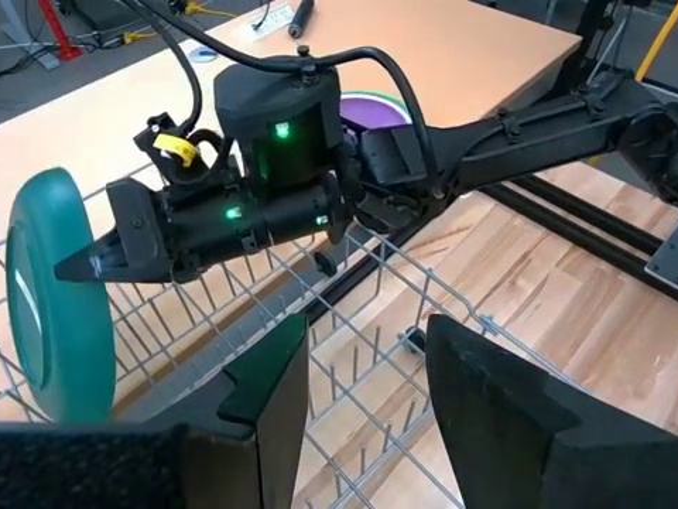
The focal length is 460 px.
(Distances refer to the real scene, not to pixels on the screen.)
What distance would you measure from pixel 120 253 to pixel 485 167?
0.271m

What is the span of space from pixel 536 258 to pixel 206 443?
71.8 cm

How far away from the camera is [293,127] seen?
299 millimetres

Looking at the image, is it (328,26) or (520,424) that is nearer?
(520,424)

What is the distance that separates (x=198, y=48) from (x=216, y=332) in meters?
0.813

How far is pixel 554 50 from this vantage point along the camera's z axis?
108.0 centimetres

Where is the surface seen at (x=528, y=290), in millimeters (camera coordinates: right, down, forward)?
(267, 51, 658)

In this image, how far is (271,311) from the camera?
62.8 cm

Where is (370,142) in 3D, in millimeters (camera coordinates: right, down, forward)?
(23, -82, 336)

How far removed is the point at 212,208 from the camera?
0.324 meters

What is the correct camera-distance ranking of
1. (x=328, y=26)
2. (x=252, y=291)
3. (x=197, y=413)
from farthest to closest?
(x=328, y=26), (x=252, y=291), (x=197, y=413)

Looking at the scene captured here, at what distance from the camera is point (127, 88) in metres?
0.979

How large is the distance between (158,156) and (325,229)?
13.1 centimetres

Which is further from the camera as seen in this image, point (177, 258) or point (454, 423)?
point (177, 258)

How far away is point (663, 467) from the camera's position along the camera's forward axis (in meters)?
0.042

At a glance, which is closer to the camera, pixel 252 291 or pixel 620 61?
pixel 252 291

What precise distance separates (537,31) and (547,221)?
66.0 centimetres

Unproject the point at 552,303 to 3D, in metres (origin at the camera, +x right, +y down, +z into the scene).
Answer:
(0.294, 0.067, 0.645)

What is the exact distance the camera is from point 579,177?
2.621 ft

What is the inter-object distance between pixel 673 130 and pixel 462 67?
0.765m

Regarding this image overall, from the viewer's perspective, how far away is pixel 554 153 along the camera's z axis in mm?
344

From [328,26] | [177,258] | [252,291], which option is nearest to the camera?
[177,258]

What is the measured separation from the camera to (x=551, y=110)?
1.156 feet
